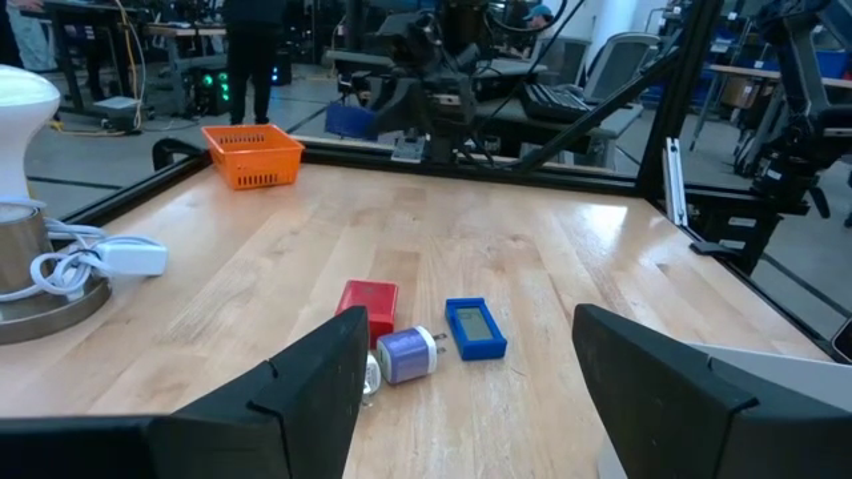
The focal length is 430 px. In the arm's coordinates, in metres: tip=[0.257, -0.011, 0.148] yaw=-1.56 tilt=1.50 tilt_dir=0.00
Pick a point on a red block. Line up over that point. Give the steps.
Red block: at (365, 293)
Spot straight below the gripper: below the picture
Gap right in the picture ≈ -0.051 m
Gap up in the picture ≈ 0.217 m
Picture right, in the arm's axes = (cos(yaw), sin(yaw)) = (cos(-1.56), sin(-1.56)) = (0.011, -1.000)
Picture up, in the arm's axes = (-sin(yaw), cos(yaw)) = (1.000, 0.011)
Move = gap right × picture right + gap up × picture up = -0.051 × (0.011, -1.000) + 0.217 × (1.000, 0.011) = (0.216, 0.053) m
New position = tip + move = (0.257, -0.011) + (0.216, 0.053) = (0.473, 0.042) m
Distance to move = √(0.216² + 0.053²) = 0.222 m
Lined up before the move (within 0.02 m)? 0.222 ≥ 0.02, so no
